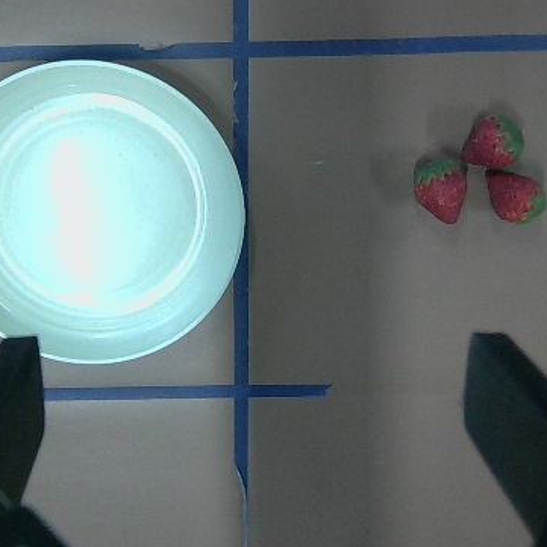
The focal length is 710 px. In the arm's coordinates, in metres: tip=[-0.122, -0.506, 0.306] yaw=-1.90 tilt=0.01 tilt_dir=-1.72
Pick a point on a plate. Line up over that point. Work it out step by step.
Plate: pixel (87, 194)
Going straight down, the gripper lands at: (225, 152)
Gap right in the image ≈ -0.090 m
Gap up in the image ≈ -0.028 m
Image right, in the arm's axes = (cos(yaw), sin(yaw)) = (cos(-1.90), sin(-1.90)) = (-0.323, -0.946)
Image up, in the arm's axes = (-sin(yaw), cos(yaw)) = (0.946, -0.323)
Move = gap right × image right + gap up × image up = -0.090 × (-0.323, -0.946) + (-0.028) × (0.946, -0.323) = (0.003, 0.094) m
New position = tip + move = (-0.122, -0.506) + (0.003, 0.094) = (-0.119, -0.412) m
Length of the move = √(0.003² + 0.094²) = 0.094 m
Lined up to begin with (within 0.02 m)? 0.094 ≥ 0.02, so no
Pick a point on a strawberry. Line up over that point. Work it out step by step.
Strawberry: pixel (440, 179)
Going straight down, the gripper lands at: (225, 152)
Gap right in the image ≈ 0.132 m
Gap up in the image ≈ -0.019 m
Image right, in the arm's axes = (cos(yaw), sin(yaw)) = (cos(-1.90), sin(-1.90)) = (-0.323, -0.946)
Image up, in the arm's axes = (-sin(yaw), cos(yaw)) = (0.946, -0.323)
Move = gap right × image right + gap up × image up = 0.132 × (-0.323, -0.946) + (-0.019) × (0.946, -0.323) = (-0.061, -0.119) m
New position = tip + move = (-0.122, -0.506) + (-0.061, -0.119) = (-0.183, -0.625) m
Length of the move = √((-0.061)² + (-0.119)²) = 0.134 m
Lined up to begin with (within 0.02 m)? 0.134 ≥ 0.02, so no
